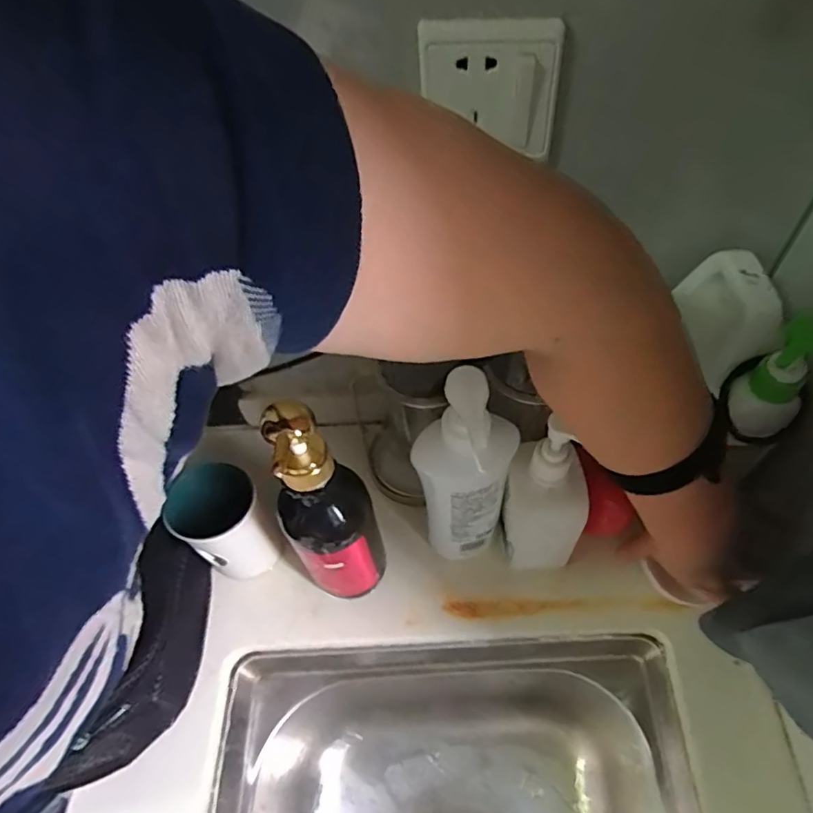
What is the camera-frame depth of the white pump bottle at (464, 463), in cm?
44.5
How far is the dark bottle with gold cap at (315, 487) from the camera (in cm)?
41.7
